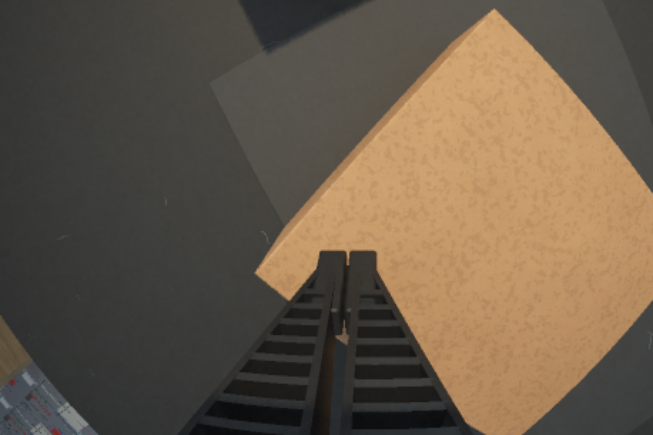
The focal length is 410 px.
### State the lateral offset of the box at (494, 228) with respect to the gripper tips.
From here, 5.0 cm right.

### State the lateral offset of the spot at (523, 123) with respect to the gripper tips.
From here, 6.1 cm right.

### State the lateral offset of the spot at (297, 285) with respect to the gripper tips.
From here, 2.0 cm left.

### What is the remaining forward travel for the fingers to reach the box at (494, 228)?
Approx. 2.1 cm.

